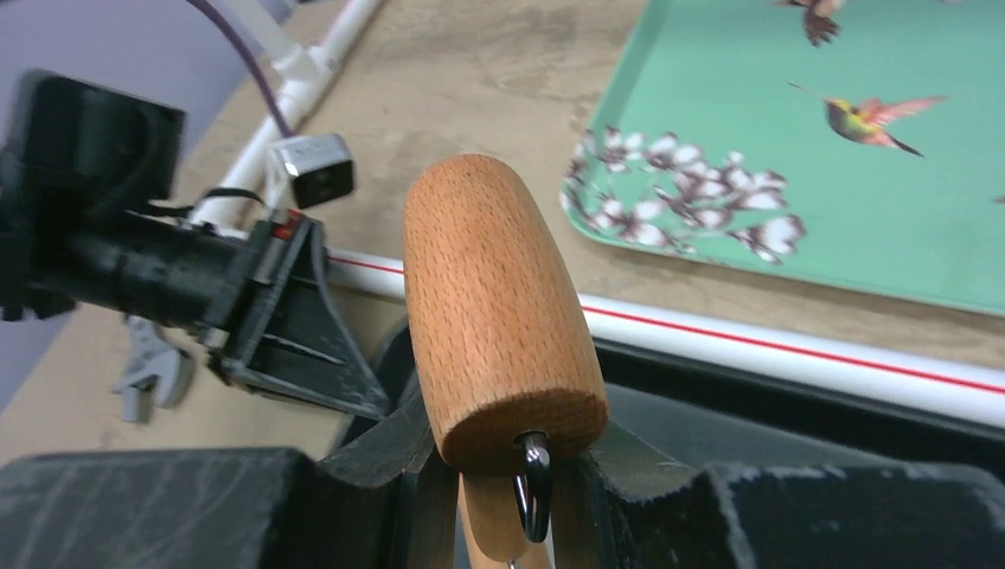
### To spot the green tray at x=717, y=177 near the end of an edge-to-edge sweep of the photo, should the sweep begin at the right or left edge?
left

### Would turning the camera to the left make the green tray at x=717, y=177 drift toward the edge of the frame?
yes

